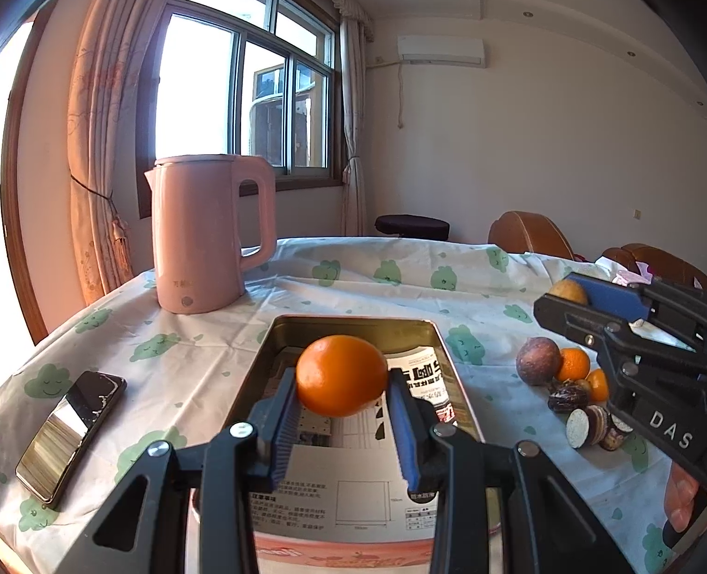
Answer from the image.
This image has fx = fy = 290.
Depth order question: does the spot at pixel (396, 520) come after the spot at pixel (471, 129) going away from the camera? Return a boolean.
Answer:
false
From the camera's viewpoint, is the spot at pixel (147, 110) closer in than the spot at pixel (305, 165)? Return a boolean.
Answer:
true
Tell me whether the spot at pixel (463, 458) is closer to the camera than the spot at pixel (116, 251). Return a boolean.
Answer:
true
